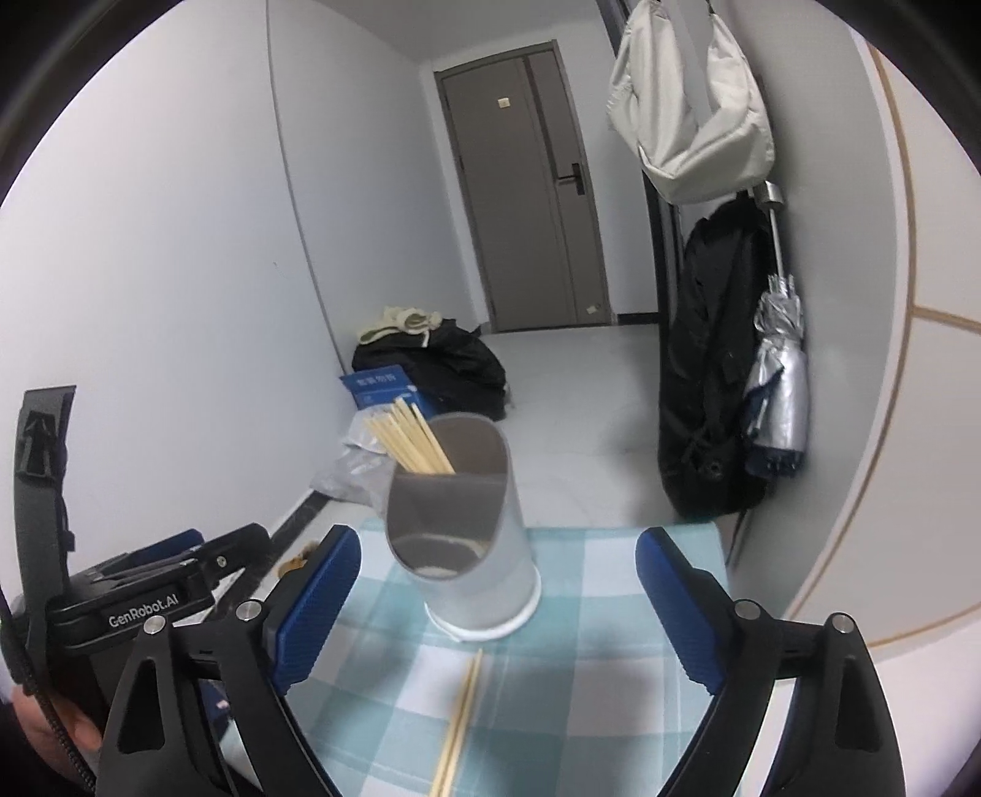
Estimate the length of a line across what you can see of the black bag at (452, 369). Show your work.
Actual size: about 52.0 cm
Edge pixels: (386, 336), (504, 395)
Size in the image = sqrt((504 - 386)^2 + (395 - 336)^2) = 132 px
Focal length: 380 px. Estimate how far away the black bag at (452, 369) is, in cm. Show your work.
Distance from the camera = focal length * actual size / size in the image = 380 * 52.0 / 132 = 149.7 cm
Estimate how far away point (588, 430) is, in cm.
135.5
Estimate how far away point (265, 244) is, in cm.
96.5
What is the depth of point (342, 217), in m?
1.302
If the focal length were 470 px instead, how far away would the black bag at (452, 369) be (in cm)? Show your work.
Distance from the camera = focal length * actual size / size in the image = 470 * 52.0 / 132 = 185.2 cm
